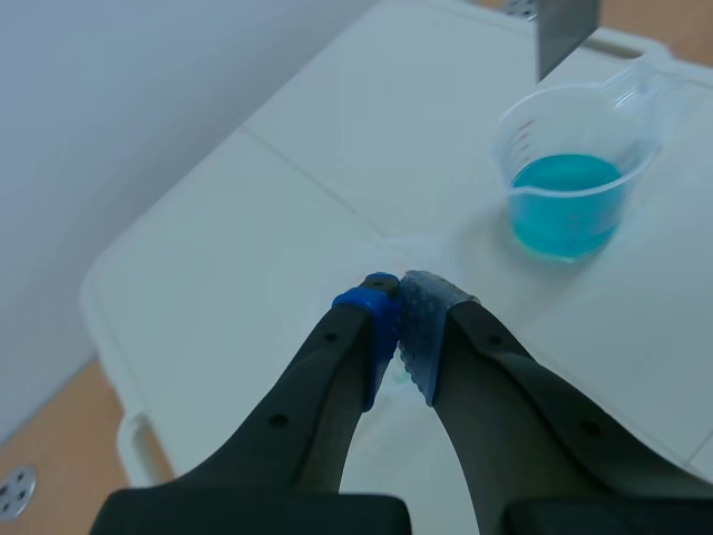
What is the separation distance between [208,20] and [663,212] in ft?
1.909

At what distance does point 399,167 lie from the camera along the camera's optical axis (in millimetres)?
412

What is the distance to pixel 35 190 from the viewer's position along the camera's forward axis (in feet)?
1.839

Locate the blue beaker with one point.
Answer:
(570, 184)

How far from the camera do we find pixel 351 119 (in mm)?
468

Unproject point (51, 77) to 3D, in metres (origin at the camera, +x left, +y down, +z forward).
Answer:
(0.362, -0.234, 0.508)

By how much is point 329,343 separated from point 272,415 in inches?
0.94

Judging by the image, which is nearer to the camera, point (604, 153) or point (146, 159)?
point (604, 153)

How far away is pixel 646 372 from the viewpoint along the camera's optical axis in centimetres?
26.3

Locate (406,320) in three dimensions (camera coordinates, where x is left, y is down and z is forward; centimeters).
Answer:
(-1.3, 1.2, 12.6)

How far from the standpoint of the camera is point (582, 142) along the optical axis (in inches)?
12.26

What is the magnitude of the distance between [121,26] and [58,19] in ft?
0.212

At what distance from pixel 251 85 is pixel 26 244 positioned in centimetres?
38.9

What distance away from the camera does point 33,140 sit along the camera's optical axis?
20.91 inches

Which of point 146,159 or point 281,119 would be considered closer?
point 281,119

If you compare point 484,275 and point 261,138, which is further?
point 261,138

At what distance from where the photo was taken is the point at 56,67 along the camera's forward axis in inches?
19.92

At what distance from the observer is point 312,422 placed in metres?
0.069
